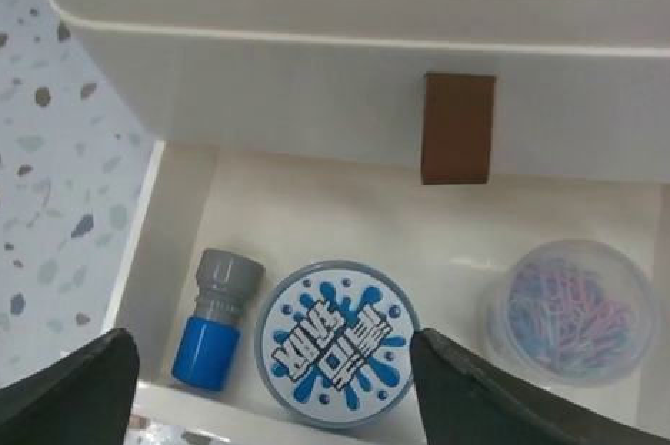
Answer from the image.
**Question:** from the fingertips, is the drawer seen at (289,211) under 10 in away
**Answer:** Yes.

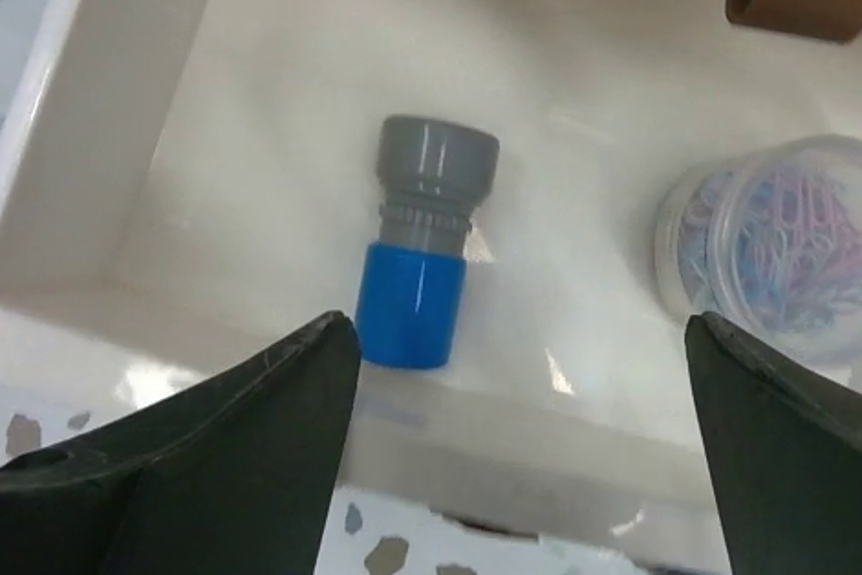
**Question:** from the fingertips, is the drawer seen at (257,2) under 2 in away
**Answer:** No.

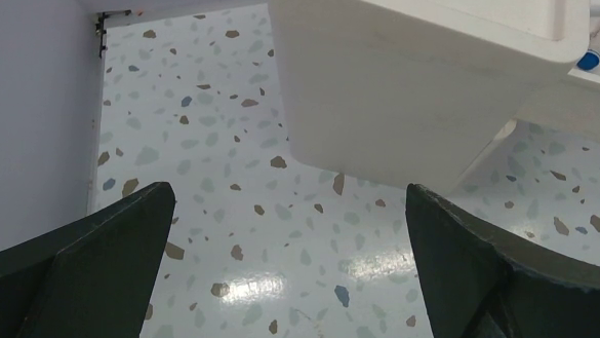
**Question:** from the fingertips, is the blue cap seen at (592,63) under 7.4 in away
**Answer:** No.

